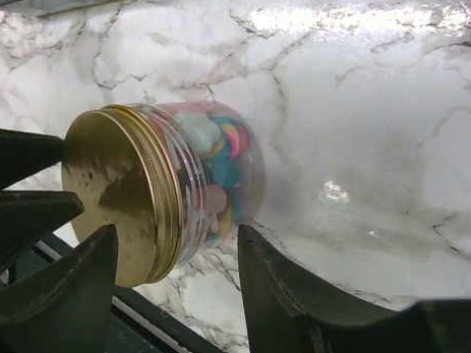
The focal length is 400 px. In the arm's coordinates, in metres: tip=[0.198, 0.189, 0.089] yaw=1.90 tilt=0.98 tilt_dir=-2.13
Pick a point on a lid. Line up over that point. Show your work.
Lid: at (116, 166)
Where the gripper would land: (282, 201)
Error right in the picture ≈ -0.033 m
Error up in the picture ≈ 0.023 m
Picture right, in the arm's axes = (cos(yaw), sin(yaw)) = (cos(1.90), sin(1.90)) = (-0.323, 0.946)
Picture up, in the arm's axes = (-sin(yaw), cos(yaw)) = (-0.946, -0.323)
Move = error right × picture right + error up × picture up = -0.033 × (-0.323, 0.946) + 0.023 × (-0.946, -0.323) = (-0.011, -0.039) m
Target = tip + move = (0.198, 0.189) + (-0.011, -0.039) = (0.187, 0.150) m
Length of the move = √((-0.011)² + (-0.039)²) = 0.041 m
Lined up already (within 0.02 m)? 0.041 ≥ 0.02, so no
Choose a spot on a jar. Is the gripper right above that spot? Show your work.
Jar: at (171, 171)
Where the gripper would land: (282, 201)
Error right in the picture ≈ -0.009 m
Error up in the picture ≈ 0.022 m
Picture right, in the arm's axes = (cos(yaw), sin(yaw)) = (cos(1.90), sin(1.90)) = (-0.323, 0.946)
Picture up, in the arm's axes = (-sin(yaw), cos(yaw)) = (-0.946, -0.323)
Move = error right × picture right + error up × picture up = -0.009 × (-0.323, 0.946) + 0.022 × (-0.946, -0.323) = (-0.018, -0.016) m
Target = tip + move = (0.198, 0.189) + (-0.018, -0.016) = (0.180, 0.173) m
Length of the move = √((-0.018)² + (-0.016)²) = 0.024 m
Lined up (within 0.02 m)? 0.024 ≥ 0.02, so no
